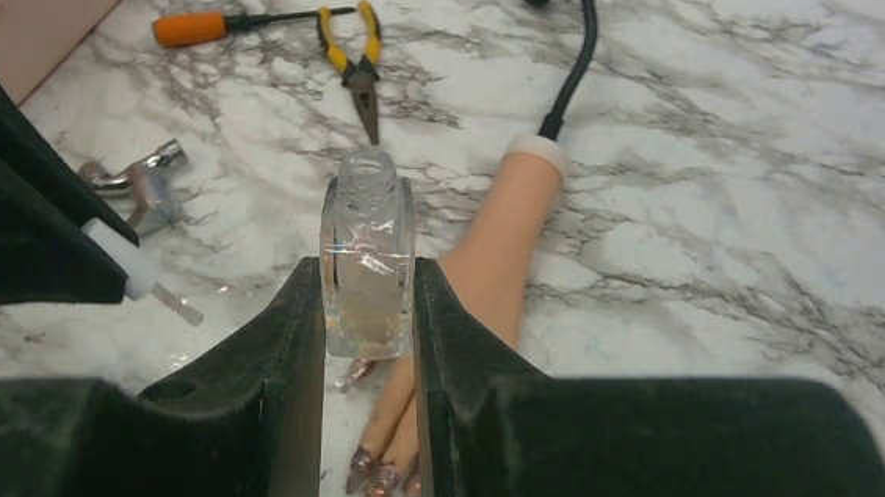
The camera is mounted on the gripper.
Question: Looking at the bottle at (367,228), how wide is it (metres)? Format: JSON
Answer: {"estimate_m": 0.019}

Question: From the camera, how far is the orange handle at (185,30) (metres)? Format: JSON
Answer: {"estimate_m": 0.559}

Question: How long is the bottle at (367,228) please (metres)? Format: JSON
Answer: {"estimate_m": 0.047}

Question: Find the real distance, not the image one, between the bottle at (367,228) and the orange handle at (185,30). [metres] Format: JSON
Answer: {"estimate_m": 0.494}

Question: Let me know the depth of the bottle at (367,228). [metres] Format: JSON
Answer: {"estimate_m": 0.129}

